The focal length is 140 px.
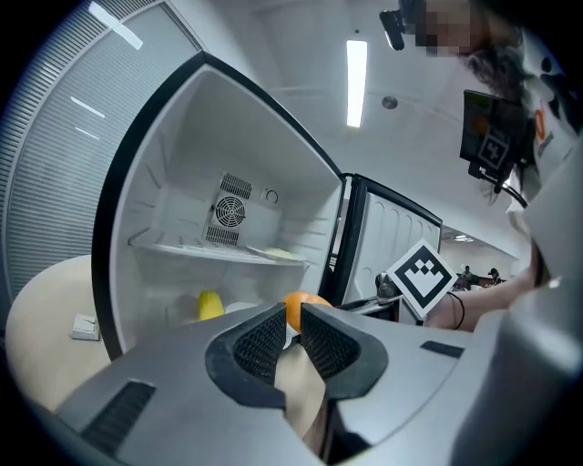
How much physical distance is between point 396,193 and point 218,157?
0.492 meters

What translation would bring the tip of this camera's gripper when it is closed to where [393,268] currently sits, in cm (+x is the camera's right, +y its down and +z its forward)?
(10.7, -1.4, 2.3)

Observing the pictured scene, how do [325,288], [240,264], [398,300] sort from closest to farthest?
[398,300] < [325,288] < [240,264]

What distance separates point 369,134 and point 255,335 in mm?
3177

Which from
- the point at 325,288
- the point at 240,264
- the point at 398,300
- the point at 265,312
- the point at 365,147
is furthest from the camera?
the point at 365,147

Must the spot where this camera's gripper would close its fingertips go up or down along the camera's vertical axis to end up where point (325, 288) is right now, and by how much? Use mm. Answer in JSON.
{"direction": "down", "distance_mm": 84}

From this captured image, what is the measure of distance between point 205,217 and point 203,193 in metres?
0.058

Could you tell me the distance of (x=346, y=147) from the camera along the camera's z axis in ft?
8.111

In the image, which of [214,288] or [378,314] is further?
[214,288]

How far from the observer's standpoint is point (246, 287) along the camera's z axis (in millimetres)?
406

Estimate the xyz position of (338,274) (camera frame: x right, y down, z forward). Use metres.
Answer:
(0.108, 0.097, 0.307)

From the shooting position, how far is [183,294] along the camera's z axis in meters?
0.273

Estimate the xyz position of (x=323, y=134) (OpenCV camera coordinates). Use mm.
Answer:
(655, -2068, 2460)

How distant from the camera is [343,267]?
0.304 m

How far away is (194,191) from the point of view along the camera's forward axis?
0.275m

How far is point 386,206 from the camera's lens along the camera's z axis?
33.1 centimetres

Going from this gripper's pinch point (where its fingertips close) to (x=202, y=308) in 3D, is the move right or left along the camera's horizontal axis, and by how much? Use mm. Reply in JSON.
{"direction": "left", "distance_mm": 184}

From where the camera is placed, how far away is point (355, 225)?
12.12 inches

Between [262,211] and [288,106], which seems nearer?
[262,211]

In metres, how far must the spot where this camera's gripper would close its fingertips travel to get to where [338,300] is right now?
0.243

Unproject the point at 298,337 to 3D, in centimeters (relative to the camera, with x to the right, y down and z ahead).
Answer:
(1.5, 26.2, 29.8)

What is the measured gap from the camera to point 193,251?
16.8cm

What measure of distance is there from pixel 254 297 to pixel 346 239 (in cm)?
33.8

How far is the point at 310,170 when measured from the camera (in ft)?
1.036

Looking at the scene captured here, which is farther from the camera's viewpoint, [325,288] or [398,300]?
[325,288]

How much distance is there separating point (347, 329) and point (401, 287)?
10.5cm

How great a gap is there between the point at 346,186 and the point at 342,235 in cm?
13.2
